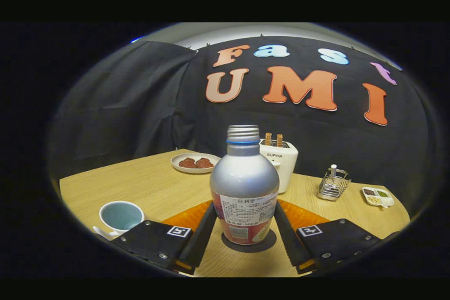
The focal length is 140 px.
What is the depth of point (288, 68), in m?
0.592
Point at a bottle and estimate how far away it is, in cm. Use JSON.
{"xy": [244, 187], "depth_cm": 10.3}
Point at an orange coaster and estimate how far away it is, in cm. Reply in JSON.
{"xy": [304, 216], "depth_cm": 10.2}
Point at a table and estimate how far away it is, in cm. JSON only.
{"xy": [146, 183], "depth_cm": 33.3}
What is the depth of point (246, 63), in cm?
68.4
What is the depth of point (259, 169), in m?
0.110
